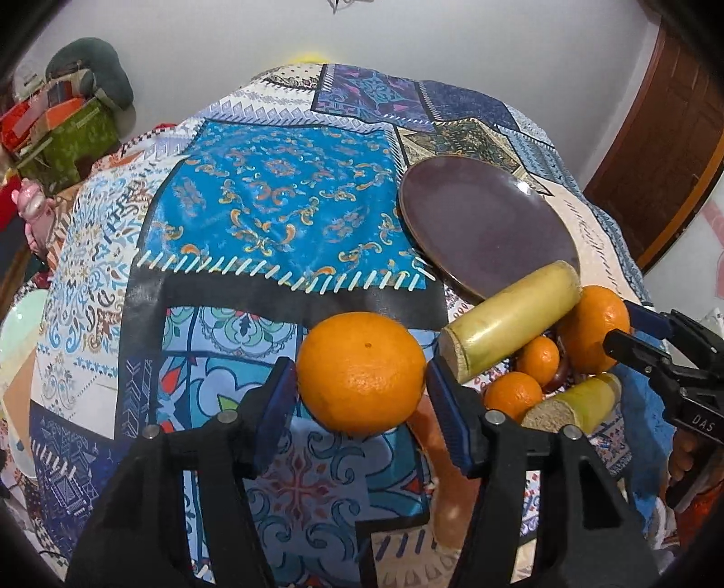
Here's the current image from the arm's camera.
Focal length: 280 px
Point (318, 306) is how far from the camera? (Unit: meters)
0.171
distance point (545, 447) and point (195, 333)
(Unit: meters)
0.170
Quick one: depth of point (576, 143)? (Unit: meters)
1.315
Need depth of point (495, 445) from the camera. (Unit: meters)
0.062
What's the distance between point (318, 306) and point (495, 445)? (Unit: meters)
0.131
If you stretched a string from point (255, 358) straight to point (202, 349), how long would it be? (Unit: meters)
0.032
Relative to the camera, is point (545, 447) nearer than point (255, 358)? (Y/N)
Y
